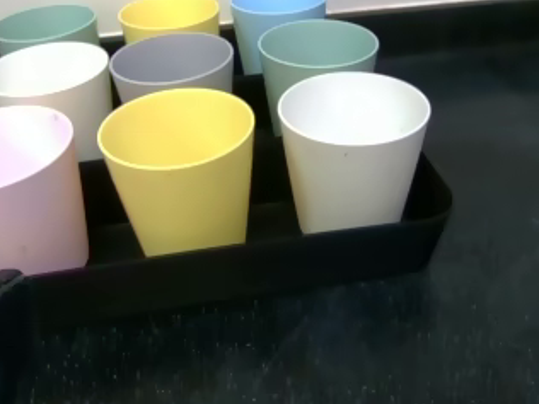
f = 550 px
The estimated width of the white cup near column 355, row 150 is 0.066 metres.
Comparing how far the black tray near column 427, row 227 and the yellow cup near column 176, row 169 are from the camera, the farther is the black tray.
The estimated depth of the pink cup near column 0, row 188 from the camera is 0.229 metres.
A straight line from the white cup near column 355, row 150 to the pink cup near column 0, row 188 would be 0.152 metres long.
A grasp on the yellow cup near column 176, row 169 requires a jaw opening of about 0.064 metres.
